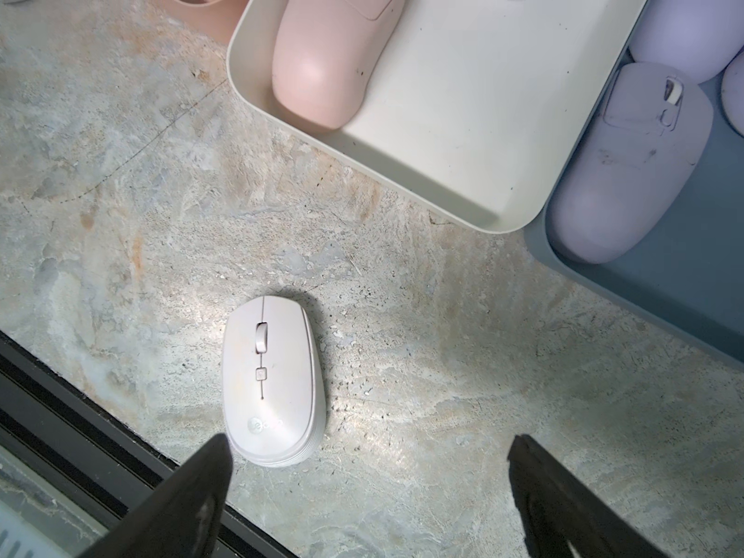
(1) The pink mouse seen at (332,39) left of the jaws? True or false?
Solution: True.
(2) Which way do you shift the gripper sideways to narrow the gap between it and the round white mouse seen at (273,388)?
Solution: left
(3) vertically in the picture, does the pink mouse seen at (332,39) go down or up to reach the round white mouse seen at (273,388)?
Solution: down
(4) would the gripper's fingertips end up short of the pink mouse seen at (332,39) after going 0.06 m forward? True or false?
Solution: True.
